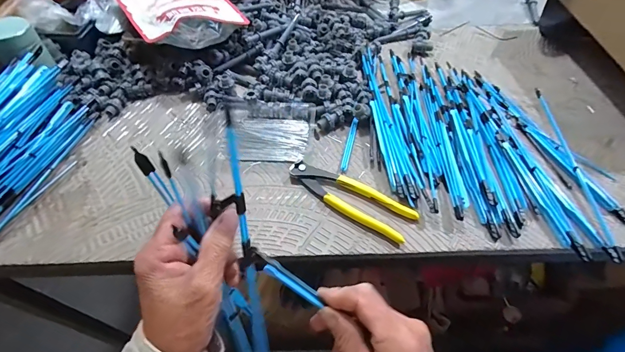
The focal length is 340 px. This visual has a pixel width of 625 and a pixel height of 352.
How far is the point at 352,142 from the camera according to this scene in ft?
1.56

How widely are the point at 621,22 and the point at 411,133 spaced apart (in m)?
0.34

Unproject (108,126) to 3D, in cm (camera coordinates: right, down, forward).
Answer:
(-31.1, -7.5, 51.3)

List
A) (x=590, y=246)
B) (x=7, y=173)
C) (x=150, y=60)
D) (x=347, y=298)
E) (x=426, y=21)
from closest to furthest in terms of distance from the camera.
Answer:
(x=347, y=298), (x=590, y=246), (x=7, y=173), (x=150, y=60), (x=426, y=21)

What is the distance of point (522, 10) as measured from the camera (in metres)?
0.66

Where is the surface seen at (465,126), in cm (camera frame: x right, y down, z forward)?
(21.4, -6.8, 47.1)

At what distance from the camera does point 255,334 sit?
0.91m

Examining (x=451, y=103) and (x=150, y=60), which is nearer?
(x=451, y=103)

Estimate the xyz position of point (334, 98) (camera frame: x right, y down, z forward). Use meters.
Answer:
(0.033, -0.116, 0.508)

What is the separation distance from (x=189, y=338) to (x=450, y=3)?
77.2 cm

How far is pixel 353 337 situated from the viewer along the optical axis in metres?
0.24

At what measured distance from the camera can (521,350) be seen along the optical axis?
2.704ft

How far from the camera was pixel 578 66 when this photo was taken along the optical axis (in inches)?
21.75

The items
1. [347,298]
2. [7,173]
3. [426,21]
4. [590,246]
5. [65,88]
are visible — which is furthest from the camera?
[426,21]

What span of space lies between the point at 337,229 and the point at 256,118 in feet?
0.71

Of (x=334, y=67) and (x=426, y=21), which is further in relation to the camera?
(x=426, y=21)

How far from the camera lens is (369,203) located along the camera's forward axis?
0.42 meters

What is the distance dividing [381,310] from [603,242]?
0.30 m

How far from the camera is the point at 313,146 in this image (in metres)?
0.47

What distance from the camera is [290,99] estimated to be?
50.8cm

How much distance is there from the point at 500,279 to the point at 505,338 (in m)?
0.15

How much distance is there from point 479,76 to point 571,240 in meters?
0.30

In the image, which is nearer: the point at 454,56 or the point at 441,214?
the point at 441,214
